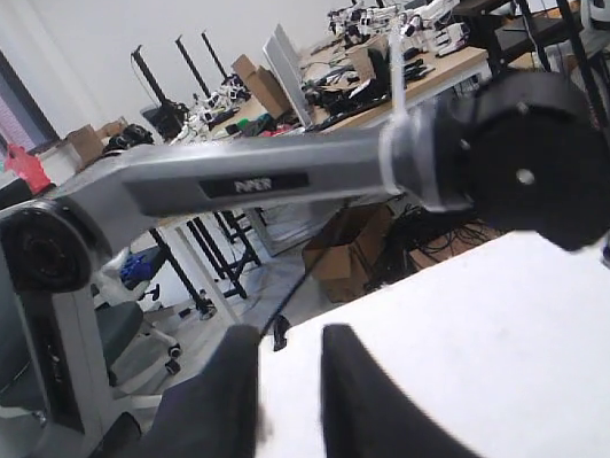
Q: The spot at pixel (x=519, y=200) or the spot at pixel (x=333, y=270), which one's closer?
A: The spot at pixel (x=519, y=200).
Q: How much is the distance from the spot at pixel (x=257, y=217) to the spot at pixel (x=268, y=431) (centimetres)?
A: Roughly 277 cm.
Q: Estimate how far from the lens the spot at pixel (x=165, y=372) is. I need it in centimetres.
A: Roughly 262 cm.
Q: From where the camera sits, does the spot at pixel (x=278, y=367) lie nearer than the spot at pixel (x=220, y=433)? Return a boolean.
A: False
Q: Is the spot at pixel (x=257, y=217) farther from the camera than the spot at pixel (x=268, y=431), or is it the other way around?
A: The spot at pixel (x=257, y=217).
